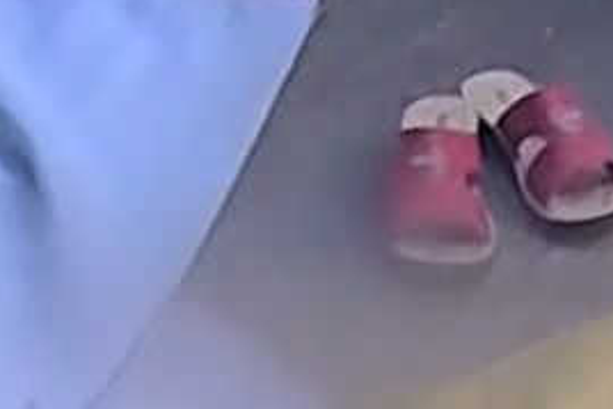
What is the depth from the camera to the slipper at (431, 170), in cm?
141.5
